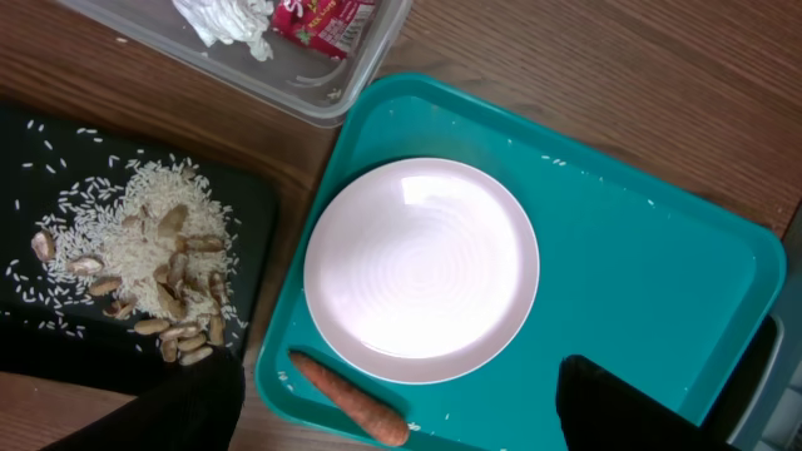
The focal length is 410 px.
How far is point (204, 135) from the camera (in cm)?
30.4
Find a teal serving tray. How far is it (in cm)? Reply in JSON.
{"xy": [664, 268], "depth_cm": 36.4}
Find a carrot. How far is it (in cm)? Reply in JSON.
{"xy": [377, 419], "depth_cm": 34.2}
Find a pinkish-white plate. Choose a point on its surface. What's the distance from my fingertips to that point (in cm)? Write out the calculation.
Where the fingertips would meet: at (397, 371), depth ≈ 9.5 cm
Pinkish-white plate: at (421, 267), depth ≈ 33.7 cm
Forward = object depth − fingertip depth = 33.7 − 9.5 = 24.2 cm
Right of the fingertips ≈ 1.7 cm
Down from the fingertips ≈ -0.1 cm
Straight-line distance = √(forward² + right² + down²) = √(24.2² + 1.7² + (-0.1)²) = 24.3 cm
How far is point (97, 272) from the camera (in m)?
0.31
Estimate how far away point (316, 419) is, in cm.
34.9
